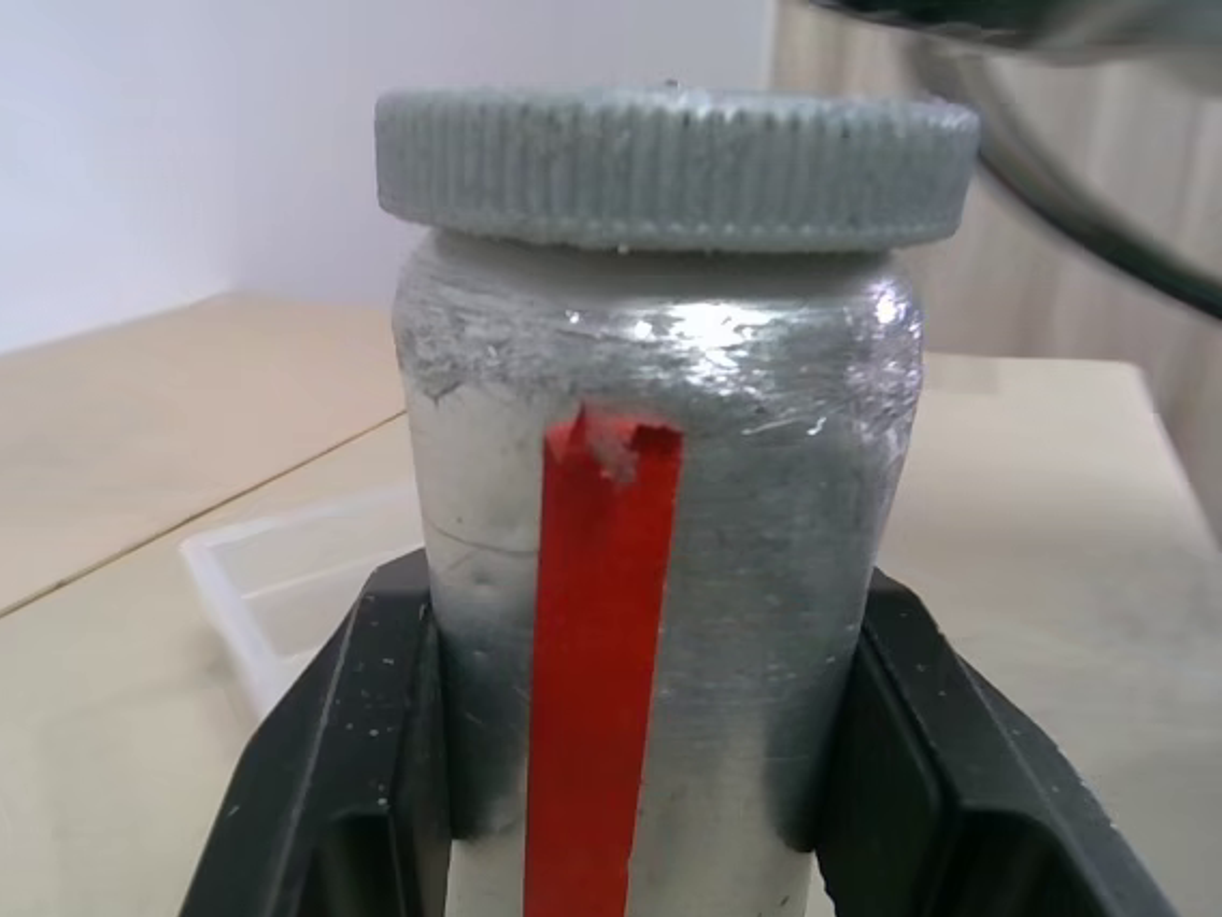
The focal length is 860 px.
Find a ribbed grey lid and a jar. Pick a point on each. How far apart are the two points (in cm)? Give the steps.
Ribbed grey lid: pixel (674, 162), depth ~ 5.4 cm
Jar: pixel (605, 646), depth ~ 6.1 cm
Gap across the image ~ 3.2 cm
Depth gap = 6.1 - 5.4 = 0.7 cm
Distance = sqrt(gap across the image**2 + depth gap**2) = sqrt(3.2**2 + 0.7**2) = 3.3 cm
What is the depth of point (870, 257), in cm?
6.3
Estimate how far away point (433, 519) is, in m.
0.071
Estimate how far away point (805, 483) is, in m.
0.060
